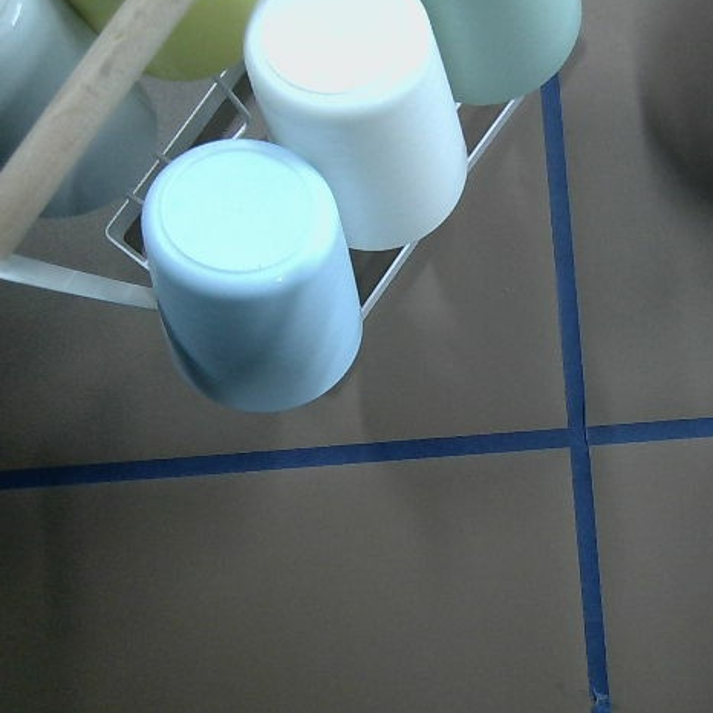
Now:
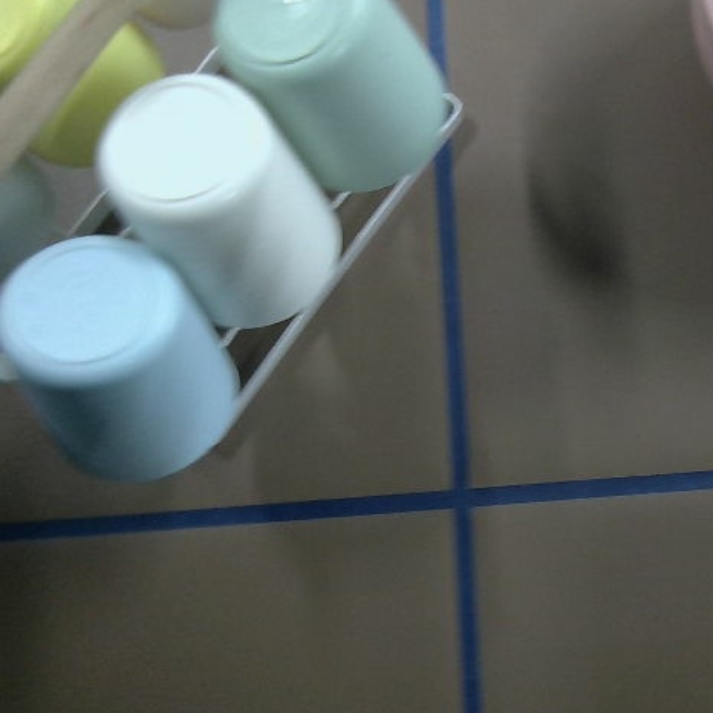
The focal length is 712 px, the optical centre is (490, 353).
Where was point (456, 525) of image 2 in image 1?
[572, 465]
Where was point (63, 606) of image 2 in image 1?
[166, 550]
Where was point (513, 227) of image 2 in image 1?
[627, 150]
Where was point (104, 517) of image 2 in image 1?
[206, 459]
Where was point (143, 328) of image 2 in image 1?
[299, 235]
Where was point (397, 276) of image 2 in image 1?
[504, 204]
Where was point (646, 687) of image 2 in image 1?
out of view
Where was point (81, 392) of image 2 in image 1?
[236, 304]
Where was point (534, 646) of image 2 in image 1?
[655, 587]
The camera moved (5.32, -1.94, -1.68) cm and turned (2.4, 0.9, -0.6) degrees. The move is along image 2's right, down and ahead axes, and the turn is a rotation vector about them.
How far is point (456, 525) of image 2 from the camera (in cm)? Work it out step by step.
Same point in image 1: (572, 465)
Lens distortion: small
With the camera's turn undone = (572, 465) rotated by (-2.4, -0.9, 0.6) degrees = (560, 496)
Parallax in x = 560 − 456 = 104 px
Pixels from centre = 560 − 490 = 70 px
Depth = (focal length × move right − pixels from centre × move ahead) / parallax = (712 × 5.32 − 70 × (-1.68)) / 104 = (3787.84 − (-117.6)) / 104 = 3905.44 / 104 = 37.6 cm
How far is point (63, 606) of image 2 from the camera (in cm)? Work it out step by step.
Same point in image 1: (166, 550)
Lens distortion: small
With the camera's turn undone = (166, 550) rotated by (-2.4, -0.9, 0.6) degrees = (146, 581)
Parallax in x = 146 − 63 = 83 px
Pixels from centre = 146 − 490 = -344 px
Depth = (focal length × move right − pixels from centre × move ahead) / parallax = (712 × 5.32 − (-344) × (-1.68)) / 83 = (3787.84 − 577.92) / 83 = 3209.92 / 83 = 38.7 cm
